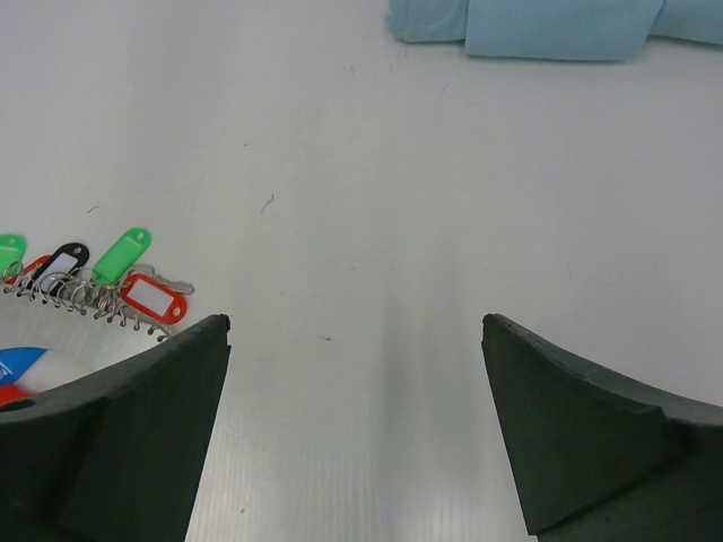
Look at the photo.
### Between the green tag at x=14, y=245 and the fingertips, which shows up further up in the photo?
In the photo, the green tag at x=14, y=245 appears further up.

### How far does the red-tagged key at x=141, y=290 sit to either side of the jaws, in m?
The horizontal offset in the image from the tool tip to the red-tagged key at x=141, y=290 is 0.148 metres left.

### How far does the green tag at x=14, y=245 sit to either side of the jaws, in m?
The horizontal offset in the image from the tool tip to the green tag at x=14, y=245 is 0.252 metres left.

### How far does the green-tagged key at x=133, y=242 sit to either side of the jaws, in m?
The horizontal offset in the image from the tool tip to the green-tagged key at x=133, y=242 is 0.161 metres left.

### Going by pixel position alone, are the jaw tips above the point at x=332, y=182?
Nope.

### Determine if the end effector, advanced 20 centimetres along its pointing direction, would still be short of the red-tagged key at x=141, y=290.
nope

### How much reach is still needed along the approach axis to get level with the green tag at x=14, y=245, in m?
Projected onto the approach axis, the distance from the fingertips to the green tag at x=14, y=245 comes to 0.136 metres.

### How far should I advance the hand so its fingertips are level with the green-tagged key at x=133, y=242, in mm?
The green-tagged key at x=133, y=242 lies ahead of the gripper tips, along the gripper axis, by 134 millimetres.

